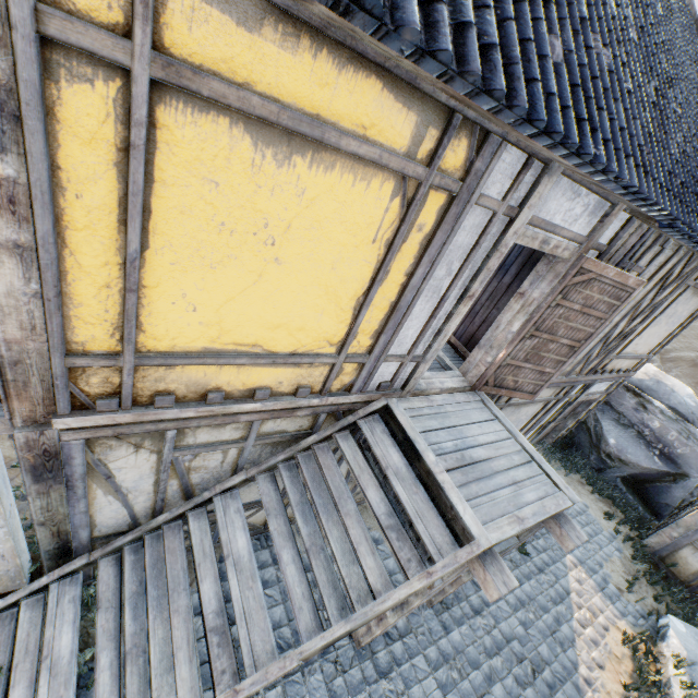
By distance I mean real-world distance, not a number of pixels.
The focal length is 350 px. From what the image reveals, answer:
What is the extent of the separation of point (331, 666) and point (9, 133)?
235 inches

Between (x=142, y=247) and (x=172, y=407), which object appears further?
(x=172, y=407)

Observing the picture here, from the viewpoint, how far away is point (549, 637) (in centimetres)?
589

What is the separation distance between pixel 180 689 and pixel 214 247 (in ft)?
11.8

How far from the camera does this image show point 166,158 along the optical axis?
5.95ft

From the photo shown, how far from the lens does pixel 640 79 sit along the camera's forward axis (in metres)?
3.16

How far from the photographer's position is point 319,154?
212 centimetres

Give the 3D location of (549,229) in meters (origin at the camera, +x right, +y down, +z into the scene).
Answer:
(2.01, -1.20, 3.50)

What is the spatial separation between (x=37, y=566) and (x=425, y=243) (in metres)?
5.73

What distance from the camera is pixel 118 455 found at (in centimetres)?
304

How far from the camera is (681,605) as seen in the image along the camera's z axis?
7.41 meters

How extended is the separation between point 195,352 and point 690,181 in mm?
5213

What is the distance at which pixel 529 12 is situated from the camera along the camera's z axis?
2.04 metres

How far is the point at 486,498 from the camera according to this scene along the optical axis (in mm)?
3574

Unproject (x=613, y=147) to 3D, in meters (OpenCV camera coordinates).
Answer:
(1.89, -1.44, 2.49)

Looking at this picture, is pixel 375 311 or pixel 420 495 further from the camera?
pixel 420 495

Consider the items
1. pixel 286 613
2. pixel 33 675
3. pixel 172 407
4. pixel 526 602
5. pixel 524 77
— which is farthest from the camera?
pixel 526 602

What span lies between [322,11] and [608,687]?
29.8 feet

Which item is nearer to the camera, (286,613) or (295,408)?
(295,408)

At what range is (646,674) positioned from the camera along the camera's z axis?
5.84 meters

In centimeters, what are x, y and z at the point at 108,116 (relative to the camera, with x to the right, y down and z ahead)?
(-111, -108, 161)

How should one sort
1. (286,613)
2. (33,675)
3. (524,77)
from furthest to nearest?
(286,613) → (33,675) → (524,77)

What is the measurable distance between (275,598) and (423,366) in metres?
3.82
